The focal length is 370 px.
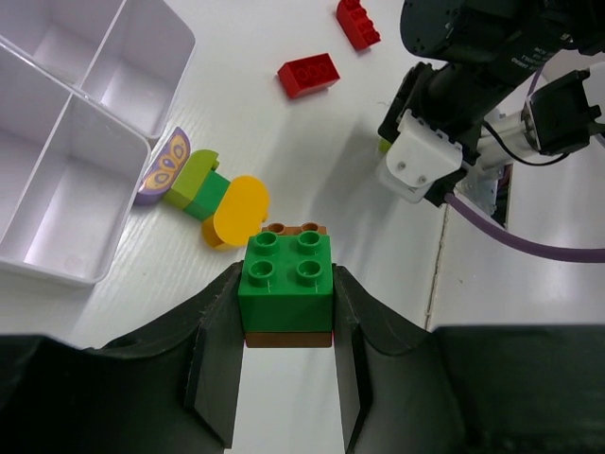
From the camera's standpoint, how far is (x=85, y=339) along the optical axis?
253mm

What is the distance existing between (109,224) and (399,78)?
16.11 inches

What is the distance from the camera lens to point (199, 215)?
0.990 feet

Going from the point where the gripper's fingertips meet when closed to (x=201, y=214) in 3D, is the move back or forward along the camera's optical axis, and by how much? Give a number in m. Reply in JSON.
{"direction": "forward", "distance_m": 0.151}

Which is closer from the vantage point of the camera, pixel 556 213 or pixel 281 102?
pixel 281 102

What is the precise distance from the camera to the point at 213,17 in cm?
36.1

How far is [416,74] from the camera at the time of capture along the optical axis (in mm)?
356

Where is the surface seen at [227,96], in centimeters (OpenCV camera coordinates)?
(-7.5, -12.5, 35.2)

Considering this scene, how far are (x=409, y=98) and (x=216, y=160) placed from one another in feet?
0.580

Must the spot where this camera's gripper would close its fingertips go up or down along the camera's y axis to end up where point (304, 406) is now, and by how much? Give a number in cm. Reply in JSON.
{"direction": "down", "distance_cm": 14.1}

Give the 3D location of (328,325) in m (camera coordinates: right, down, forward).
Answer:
(0.008, 0.034, 0.129)

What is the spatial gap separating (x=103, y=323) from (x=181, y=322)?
0.211 m

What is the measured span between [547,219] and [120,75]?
2.210ft

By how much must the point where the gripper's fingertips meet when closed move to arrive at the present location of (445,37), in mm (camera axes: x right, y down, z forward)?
(92, -134, 74)

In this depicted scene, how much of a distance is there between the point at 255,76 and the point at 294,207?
0.140 metres

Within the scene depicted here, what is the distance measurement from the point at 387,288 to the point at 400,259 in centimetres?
4.2

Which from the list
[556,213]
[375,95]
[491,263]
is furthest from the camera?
[556,213]

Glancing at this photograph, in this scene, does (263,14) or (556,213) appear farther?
(556,213)

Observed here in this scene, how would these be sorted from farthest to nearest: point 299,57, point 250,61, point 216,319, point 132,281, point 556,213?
point 556,213 > point 299,57 > point 250,61 > point 132,281 > point 216,319

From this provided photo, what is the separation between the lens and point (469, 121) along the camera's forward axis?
316mm

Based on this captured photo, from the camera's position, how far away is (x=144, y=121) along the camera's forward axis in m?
0.302

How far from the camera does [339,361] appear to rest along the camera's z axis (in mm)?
110

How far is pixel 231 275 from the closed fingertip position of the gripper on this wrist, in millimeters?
27

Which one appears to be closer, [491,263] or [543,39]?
[543,39]

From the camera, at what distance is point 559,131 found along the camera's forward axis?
0.439m

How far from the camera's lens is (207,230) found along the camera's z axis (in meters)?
0.303

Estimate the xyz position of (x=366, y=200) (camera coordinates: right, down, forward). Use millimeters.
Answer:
(68, -31, 421)
